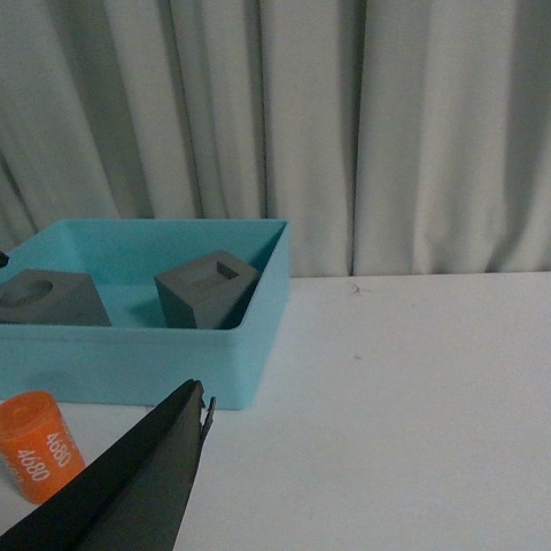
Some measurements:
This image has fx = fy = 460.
Scrolling through this picture from its upper end, which of the recessed cube at [206, 293] or the orange cylinder at [26, 429] do you come across first? the recessed cube
Suppose someone rolled the orange cylinder at [26, 429] directly at the recessed cube at [206, 293]. Would it head toward the right or left of the photo? right
To line up the gripper with the recessed cube at [206, 293], which way, left or right, should the recessed cube at [206, 293] be moved in the camera's view? right
